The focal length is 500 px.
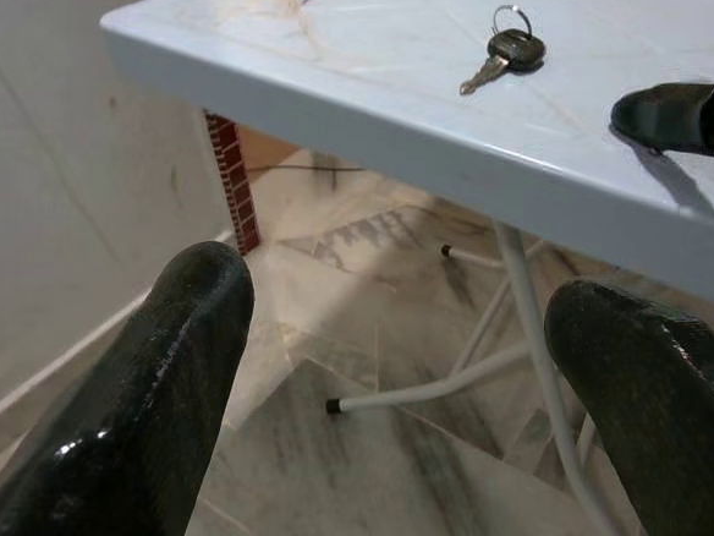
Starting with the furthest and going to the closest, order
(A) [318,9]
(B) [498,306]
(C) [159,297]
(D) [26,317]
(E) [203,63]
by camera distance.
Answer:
(B) [498,306]
(D) [26,317]
(A) [318,9]
(E) [203,63]
(C) [159,297]

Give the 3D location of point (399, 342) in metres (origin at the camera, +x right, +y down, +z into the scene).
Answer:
(0.088, 0.154, 1.036)

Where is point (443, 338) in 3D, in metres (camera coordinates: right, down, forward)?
(0.180, 0.147, 1.036)

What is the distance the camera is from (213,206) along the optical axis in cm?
110.2

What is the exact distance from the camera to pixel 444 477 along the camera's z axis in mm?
857

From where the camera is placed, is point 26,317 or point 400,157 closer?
point 400,157

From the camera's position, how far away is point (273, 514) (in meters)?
0.83

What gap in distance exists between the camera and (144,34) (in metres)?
0.37

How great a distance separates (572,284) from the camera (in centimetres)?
9.7

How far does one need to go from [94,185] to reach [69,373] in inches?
14.34

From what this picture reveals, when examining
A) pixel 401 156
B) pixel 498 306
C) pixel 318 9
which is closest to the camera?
pixel 401 156

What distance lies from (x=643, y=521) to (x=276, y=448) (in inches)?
35.12

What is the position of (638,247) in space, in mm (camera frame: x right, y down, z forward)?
(135, -10, 234)

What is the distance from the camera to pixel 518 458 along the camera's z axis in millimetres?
872

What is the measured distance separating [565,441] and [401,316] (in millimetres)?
456

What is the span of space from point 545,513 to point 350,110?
793mm

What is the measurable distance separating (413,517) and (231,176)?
2.500ft

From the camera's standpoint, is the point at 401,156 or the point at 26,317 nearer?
the point at 401,156

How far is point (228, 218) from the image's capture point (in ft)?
3.78

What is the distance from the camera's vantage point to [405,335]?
1045mm

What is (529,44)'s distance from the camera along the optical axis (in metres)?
0.31

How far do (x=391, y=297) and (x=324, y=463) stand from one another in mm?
390

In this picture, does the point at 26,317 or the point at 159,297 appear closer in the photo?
the point at 159,297
